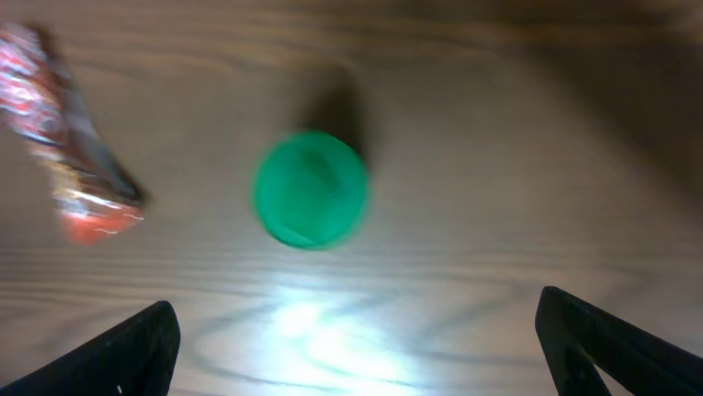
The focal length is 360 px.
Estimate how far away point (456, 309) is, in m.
0.282
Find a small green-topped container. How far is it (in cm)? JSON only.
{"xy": [310, 190], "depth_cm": 19.1}
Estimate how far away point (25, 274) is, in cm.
29.2
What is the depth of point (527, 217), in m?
0.276
